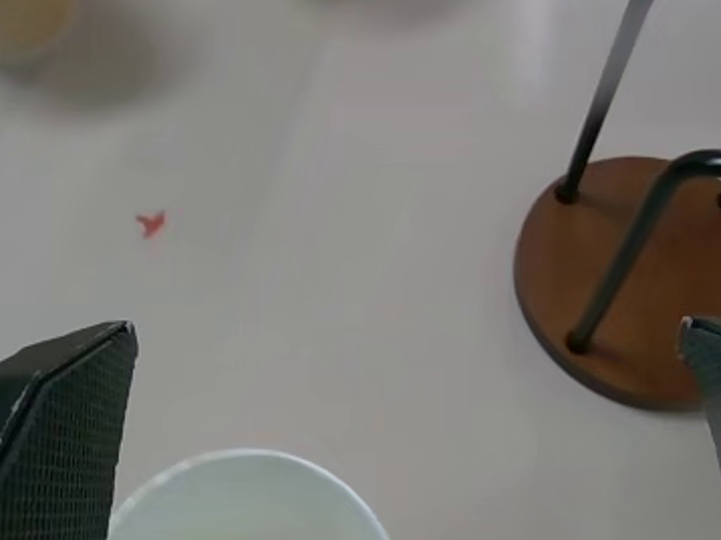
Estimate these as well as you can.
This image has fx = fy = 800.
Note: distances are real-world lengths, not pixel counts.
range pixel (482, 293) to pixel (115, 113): 0.174 metres
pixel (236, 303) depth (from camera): 0.296 metres
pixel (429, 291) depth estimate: 0.300 metres
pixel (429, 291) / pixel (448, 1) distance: 0.153 metres
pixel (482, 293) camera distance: 0.300 metres
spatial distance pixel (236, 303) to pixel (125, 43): 0.145 metres
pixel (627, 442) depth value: 0.272 metres
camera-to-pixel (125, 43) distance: 0.359 metres
